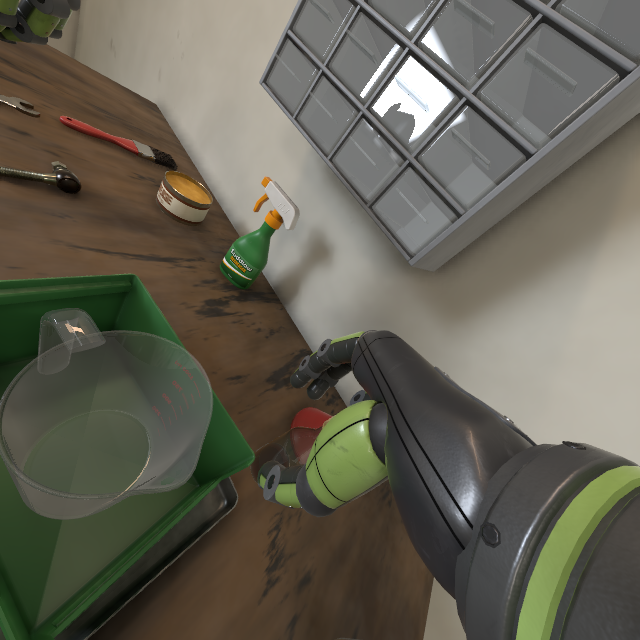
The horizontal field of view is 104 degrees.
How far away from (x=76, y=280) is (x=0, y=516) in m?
0.200

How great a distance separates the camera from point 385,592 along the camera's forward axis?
375mm

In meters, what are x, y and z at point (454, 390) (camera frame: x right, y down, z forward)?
(0.047, 0.025, 0.087)

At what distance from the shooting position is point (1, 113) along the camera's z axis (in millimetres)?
430

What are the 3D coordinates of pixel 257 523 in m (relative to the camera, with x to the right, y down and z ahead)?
(-0.081, 0.263, 0.319)

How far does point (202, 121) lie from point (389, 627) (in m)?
1.188

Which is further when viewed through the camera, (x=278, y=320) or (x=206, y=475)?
(x=278, y=320)

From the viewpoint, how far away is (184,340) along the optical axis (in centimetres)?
40.3

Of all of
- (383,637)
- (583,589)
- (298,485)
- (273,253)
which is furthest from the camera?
(273,253)

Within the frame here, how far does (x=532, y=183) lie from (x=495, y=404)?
32.9 centimetres

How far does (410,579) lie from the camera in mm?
415

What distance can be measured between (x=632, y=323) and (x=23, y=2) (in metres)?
0.667

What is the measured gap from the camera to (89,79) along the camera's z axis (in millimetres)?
672

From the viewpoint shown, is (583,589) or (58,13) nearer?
(583,589)

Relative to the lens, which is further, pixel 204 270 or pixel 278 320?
pixel 278 320

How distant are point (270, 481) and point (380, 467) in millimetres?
77

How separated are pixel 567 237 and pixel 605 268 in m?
0.060

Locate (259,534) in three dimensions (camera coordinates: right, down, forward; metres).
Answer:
(-0.077, 0.272, 0.313)

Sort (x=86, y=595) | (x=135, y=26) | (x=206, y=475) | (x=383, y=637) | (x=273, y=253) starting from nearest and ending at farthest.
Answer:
(x=86, y=595) → (x=206, y=475) → (x=383, y=637) → (x=273, y=253) → (x=135, y=26)

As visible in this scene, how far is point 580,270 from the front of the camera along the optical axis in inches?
13.39

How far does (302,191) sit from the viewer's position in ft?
1.881

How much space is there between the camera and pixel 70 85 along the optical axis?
23.71 inches

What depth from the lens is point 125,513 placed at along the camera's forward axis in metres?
0.244
